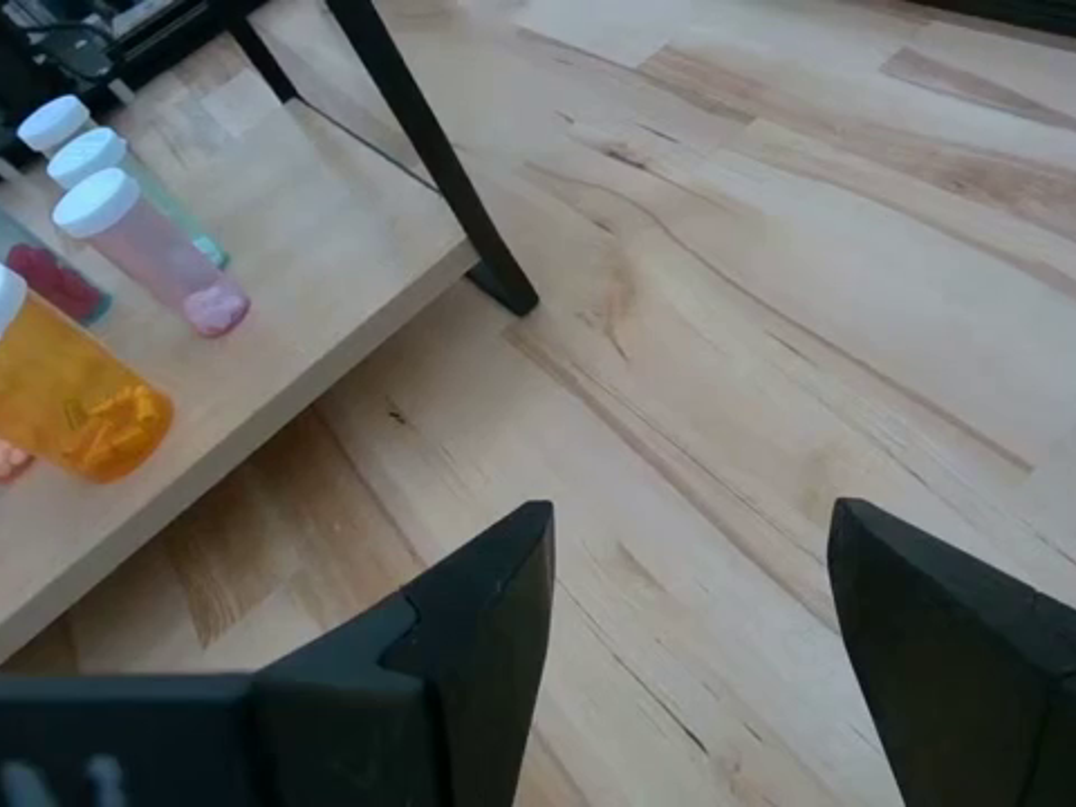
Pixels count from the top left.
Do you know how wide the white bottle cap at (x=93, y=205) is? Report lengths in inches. 1.0 in
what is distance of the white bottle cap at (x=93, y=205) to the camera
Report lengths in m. 0.235 m
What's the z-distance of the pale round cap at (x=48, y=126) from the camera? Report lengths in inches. 14.8 in
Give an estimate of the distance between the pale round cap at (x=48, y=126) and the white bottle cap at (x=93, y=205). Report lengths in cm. 20.5 cm
